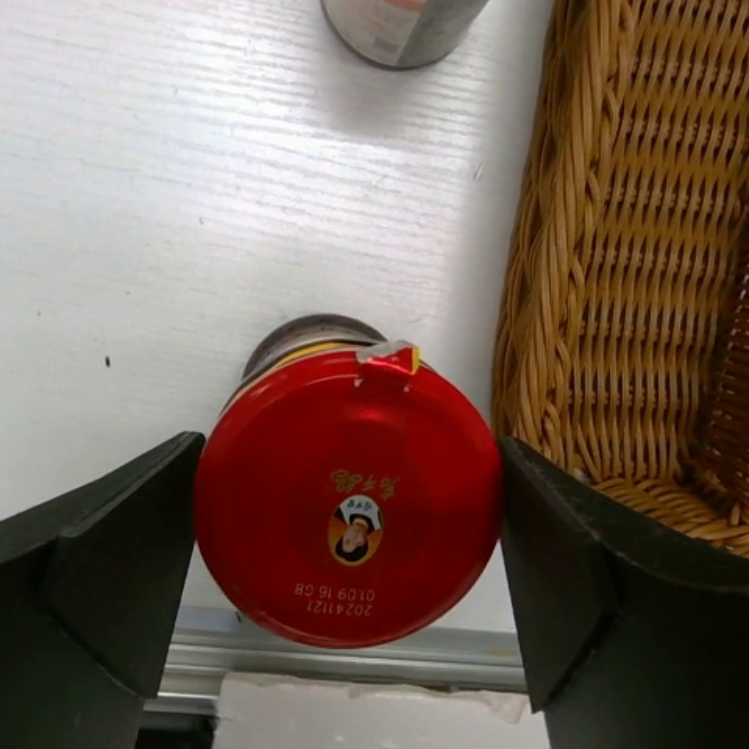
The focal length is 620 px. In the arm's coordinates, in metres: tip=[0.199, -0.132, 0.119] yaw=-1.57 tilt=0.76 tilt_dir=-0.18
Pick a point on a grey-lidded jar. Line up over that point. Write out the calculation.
Grey-lidded jar: pixel (397, 24)
Going straight down, the gripper lands at: (346, 449)
Error right in the image ≈ 0.024 m
Error up in the image ≈ 0.124 m
Image right, in the arm's axes = (cos(yaw), sin(yaw)) = (cos(-1.57), sin(-1.57)) = (0.001, -1.000)
Image up, in the arm's axes = (-sin(yaw), cos(yaw)) = (1.000, 0.001)
Move = error right * image right + error up * image up = 0.024 * (0.001, -1.000) + 0.124 * (1.000, 0.001) = (0.124, -0.024) m
Goal = tip + move = (0.199, -0.132) + (0.124, -0.024) = (0.323, -0.156) m
Length of the move = sqrt(0.124^2 + (-0.024)^2) = 0.126 m
Already lined up (within 0.02 m)? 0.126 >= 0.02, so no
